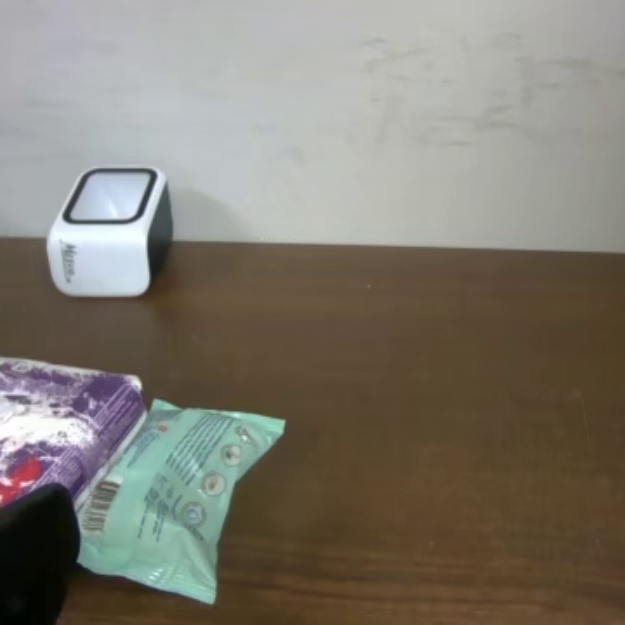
Q: In a straight line, how far is the pale green printed plastic packet @ (153, 514) from the fingertips? Give it in millimetres. Reply in plain English.
A: The gap is 194 millimeters.
